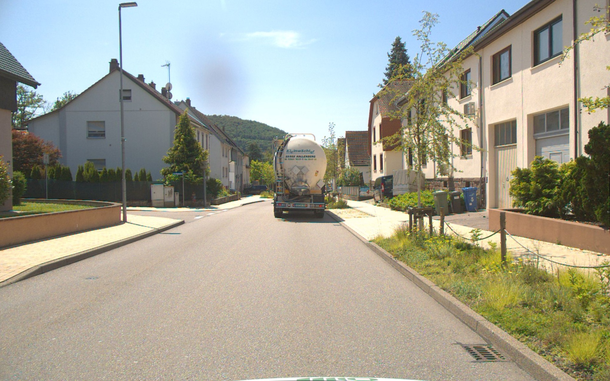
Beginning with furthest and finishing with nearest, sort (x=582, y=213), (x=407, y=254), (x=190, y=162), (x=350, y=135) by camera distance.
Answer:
(x=350, y=135), (x=190, y=162), (x=582, y=213), (x=407, y=254)

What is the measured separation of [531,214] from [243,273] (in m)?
8.03

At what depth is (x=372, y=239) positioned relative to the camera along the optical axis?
14410 millimetres

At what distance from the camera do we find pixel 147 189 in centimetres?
3473

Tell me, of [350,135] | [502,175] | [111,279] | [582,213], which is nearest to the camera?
[111,279]

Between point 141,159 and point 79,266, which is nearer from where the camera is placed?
point 79,266

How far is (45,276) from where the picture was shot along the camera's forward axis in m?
9.05

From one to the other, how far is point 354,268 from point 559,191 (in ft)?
21.5

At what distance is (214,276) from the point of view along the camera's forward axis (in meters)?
8.97

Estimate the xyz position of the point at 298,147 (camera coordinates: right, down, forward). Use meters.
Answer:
(-0.52, -1.72, 23.32)

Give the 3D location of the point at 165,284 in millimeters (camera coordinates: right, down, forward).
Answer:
(-2331, 1484, 8271)

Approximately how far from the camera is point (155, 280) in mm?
8527

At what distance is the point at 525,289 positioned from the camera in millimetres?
6209

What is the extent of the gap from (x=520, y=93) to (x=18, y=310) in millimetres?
18674

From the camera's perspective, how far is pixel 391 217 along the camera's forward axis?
24.1 metres

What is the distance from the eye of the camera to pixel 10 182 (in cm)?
1371

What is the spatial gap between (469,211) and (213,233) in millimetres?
12306

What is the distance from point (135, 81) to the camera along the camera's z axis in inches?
1642

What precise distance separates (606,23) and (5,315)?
682 cm

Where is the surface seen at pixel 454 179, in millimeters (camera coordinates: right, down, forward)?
(7909, -411, 28038)

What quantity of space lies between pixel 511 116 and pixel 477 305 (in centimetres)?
1635

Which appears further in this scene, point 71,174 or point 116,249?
point 71,174

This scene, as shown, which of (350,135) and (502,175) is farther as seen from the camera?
(350,135)
